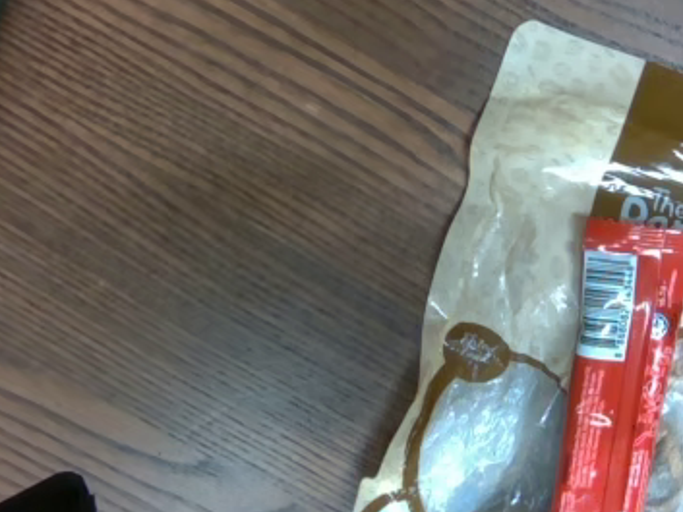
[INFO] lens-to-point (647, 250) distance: 17.7 centimetres.
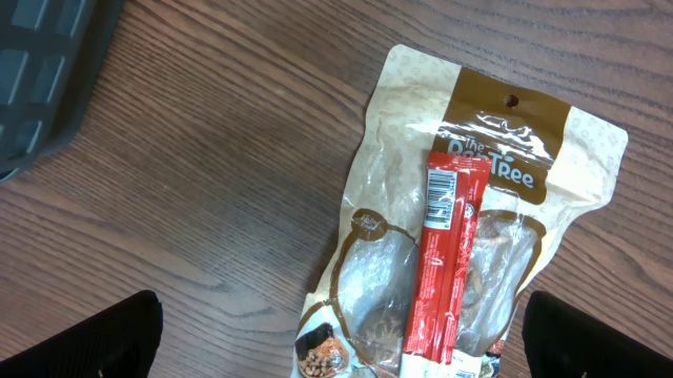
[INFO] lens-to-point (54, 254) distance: 24.8 centimetres.
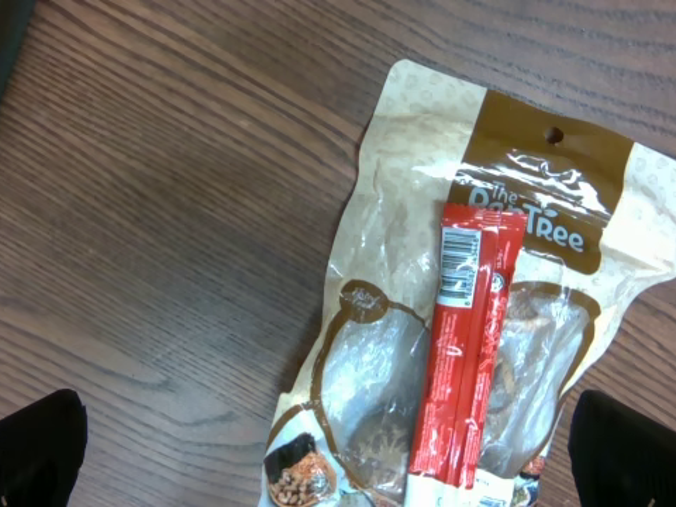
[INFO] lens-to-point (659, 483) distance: 7.4 centimetres.
